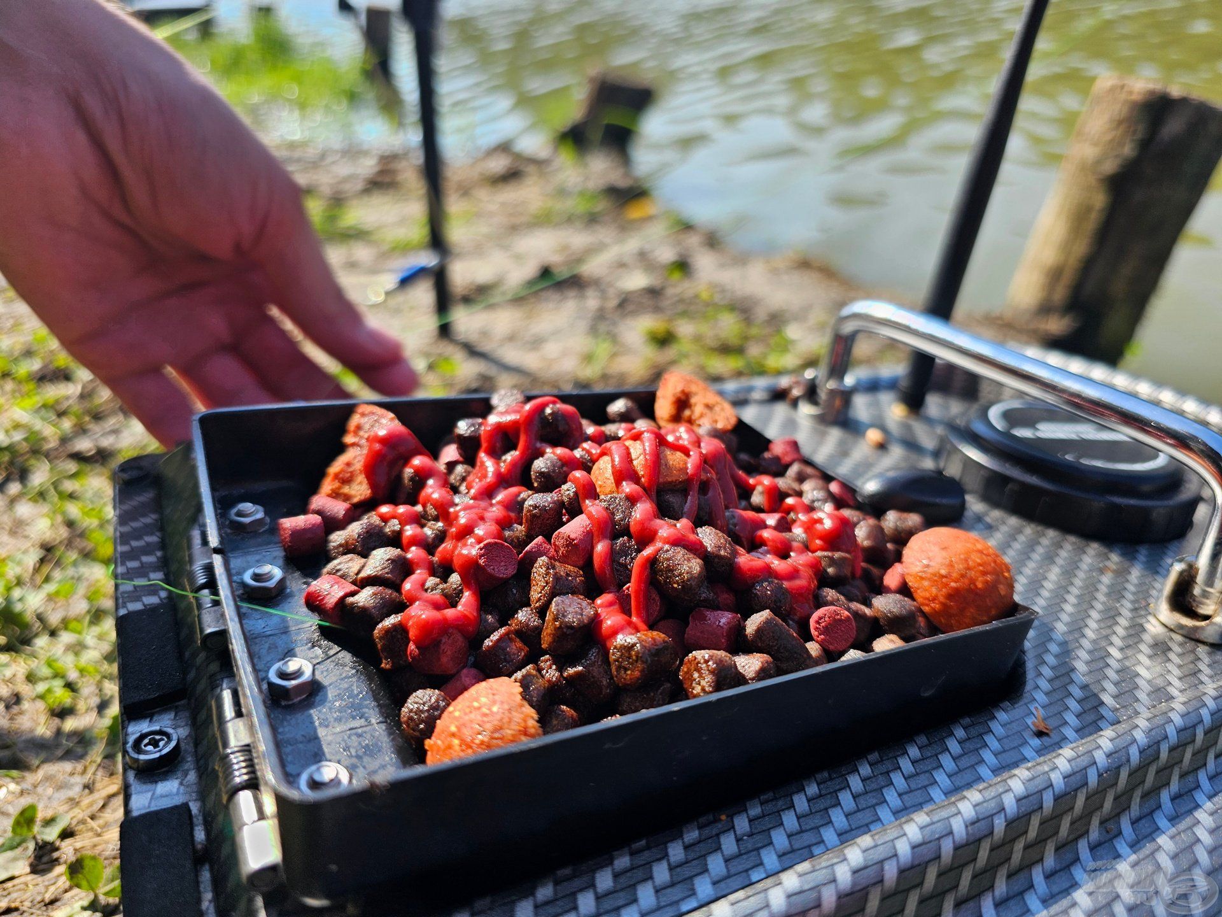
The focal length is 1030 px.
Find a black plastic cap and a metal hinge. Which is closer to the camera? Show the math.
Black plastic cap: at (1070, 474), depth ~ 34.3 cm
Metal hinge: at (244, 794), depth ~ 20.9 cm
Compare the depths: 20.9 < 34.3
Closer to the camera: metal hinge
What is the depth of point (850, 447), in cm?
40.0
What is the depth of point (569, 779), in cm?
20.7
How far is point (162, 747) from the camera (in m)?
0.244
